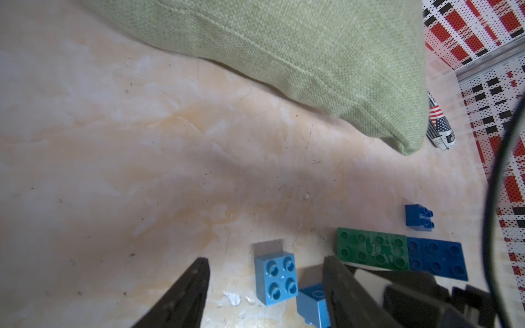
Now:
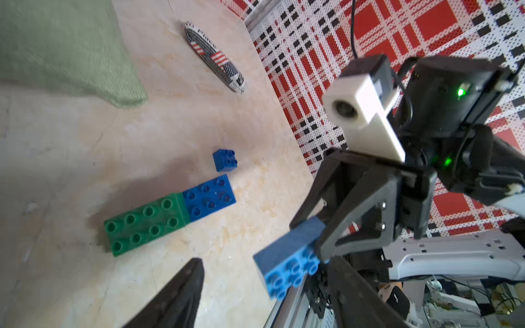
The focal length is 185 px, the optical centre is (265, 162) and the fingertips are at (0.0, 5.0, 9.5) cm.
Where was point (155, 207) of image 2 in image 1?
[386, 239]
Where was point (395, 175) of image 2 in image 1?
out of view
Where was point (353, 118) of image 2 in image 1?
out of view
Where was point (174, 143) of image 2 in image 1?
[379, 183]
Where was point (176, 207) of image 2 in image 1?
[404, 249]
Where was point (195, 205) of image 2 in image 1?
[415, 256]
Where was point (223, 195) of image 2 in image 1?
[454, 265]
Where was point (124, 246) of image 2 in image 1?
[350, 256]
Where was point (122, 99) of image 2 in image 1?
[409, 148]
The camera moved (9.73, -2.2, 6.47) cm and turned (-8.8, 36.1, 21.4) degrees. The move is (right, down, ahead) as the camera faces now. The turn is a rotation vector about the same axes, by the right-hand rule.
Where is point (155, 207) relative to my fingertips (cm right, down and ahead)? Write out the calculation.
In image 1: (386, 239)
Lens distortion: small
Without the rotation = (386, 239) rotated by (8.8, -36.1, -21.4) degrees = (266, 177)
Shift in x = 266 - 155 = 111 px
Pixels from centre = 266 - 265 = 1 px
Depth = (focal length * move right - pixels from centre * move ahead) / shift = (185 * 9.73 - 1 * 6.47) / 111 = (1800.05 - 6.47) / 111 = 1793.58 / 111 = 16.2 cm
Right of the camera: about -9.7 cm
Down from the camera: about 3.7 cm
From the fingertips = (right, down, depth) - fingertips = (-9.7, 3.7, 16.2) - (0.0, 5.0, 9.5) = (-9.7, -1.3, 6.7) cm
Between the fingers? no
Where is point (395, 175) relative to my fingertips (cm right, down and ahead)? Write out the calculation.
In image 1: out of view, so can't triangulate
Depth: about 14.4 cm
Right of the camera = (x - centre x) * depth / focal length = (395 - 265) * 14.4 / 185 = 10.1 cm
Down from the camera = (y - centre y) * depth / focal length = (175 - 162) * 14.4 / 185 = 1.0 cm
From the fingertips = (right, down, depth) - fingertips = (10.1, 1.0, 14.4) - (0.0, 5.0, 9.5) = (10.1, -4.0, 4.9) cm
Between the fingers? no
